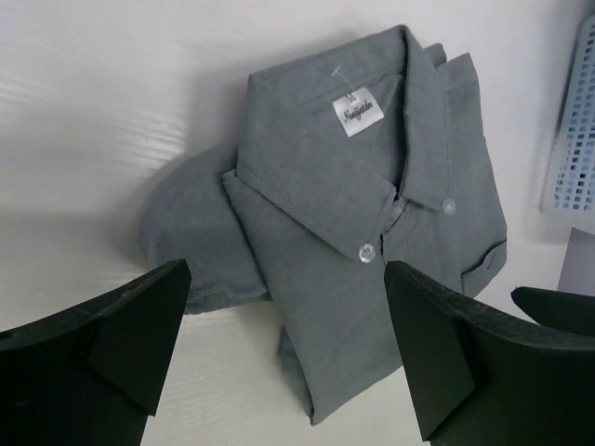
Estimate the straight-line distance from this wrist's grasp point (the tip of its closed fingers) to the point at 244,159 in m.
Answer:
0.07

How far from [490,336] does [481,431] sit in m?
0.02

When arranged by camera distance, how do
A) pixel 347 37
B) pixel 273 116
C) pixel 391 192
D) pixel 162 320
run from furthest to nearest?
pixel 347 37 → pixel 391 192 → pixel 273 116 → pixel 162 320

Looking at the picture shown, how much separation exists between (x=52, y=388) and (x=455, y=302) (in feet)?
0.31

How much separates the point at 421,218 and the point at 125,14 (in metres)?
0.21

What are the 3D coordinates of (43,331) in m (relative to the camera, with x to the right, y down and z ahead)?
(-0.056, 0.022, 0.079)

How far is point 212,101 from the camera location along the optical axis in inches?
8.08

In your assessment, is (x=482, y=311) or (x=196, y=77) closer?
(x=482, y=311)

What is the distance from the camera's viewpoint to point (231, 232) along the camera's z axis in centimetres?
19.9

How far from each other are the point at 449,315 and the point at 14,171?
181 millimetres

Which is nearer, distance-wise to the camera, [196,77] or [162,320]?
[162,320]

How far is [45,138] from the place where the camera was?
16.1 cm

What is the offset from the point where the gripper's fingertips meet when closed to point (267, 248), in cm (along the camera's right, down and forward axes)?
(-1.2, -0.5, 5.2)

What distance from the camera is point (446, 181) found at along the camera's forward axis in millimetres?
254

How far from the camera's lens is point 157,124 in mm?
190

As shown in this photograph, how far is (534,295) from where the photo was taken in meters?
0.23

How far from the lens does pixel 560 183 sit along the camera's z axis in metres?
0.51

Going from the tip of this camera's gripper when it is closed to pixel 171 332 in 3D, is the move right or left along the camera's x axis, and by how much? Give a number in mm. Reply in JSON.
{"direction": "left", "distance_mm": 41}

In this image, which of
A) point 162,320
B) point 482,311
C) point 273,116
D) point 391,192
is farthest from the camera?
point 391,192

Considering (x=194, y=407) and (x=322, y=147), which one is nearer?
(x=322, y=147)

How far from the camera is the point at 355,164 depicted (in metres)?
0.21

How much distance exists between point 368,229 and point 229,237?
84 mm

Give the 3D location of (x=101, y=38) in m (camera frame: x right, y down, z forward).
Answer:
(-0.093, -0.088, 0.168)

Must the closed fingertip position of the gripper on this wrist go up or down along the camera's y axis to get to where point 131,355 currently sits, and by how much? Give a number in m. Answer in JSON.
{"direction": "down", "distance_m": 0.020}

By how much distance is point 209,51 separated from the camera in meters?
0.20

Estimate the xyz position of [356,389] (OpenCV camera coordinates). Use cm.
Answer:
(4.4, 12.6, 28.2)

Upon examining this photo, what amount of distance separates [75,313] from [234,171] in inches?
4.38
